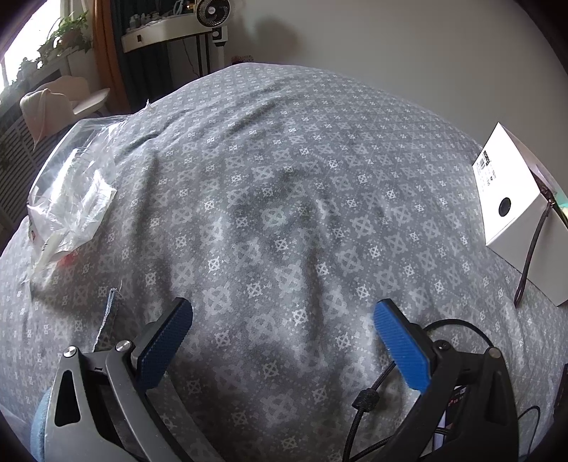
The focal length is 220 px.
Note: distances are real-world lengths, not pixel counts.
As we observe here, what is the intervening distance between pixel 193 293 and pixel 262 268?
5.4cm

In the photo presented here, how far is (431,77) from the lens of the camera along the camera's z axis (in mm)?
634

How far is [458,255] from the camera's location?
0.574ft

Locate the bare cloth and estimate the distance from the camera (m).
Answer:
(284, 177), 0.212 m

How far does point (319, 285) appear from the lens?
0.504ft

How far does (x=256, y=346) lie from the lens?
127 mm

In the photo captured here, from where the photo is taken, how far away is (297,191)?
204 mm

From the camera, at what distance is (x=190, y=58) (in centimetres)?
110.1

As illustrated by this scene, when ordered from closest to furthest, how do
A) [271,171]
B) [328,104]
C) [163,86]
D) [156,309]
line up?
[156,309] → [271,171] → [328,104] → [163,86]

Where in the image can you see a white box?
[515, 213]

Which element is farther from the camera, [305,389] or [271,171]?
[271,171]

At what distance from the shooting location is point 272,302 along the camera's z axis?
145 millimetres

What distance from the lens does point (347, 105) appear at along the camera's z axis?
0.330 meters

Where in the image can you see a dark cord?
[531, 248]

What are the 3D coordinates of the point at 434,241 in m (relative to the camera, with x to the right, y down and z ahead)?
(0.152, 0.010, 0.184)

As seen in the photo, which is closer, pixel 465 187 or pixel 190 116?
pixel 465 187

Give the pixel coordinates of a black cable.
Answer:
(453, 321)

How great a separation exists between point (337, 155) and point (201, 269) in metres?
0.193

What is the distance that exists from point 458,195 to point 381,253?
0.603ft

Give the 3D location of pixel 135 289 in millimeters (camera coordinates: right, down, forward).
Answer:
(-115, 45, 137)

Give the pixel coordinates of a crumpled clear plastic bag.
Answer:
(71, 199)

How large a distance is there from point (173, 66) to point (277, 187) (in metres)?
1.822
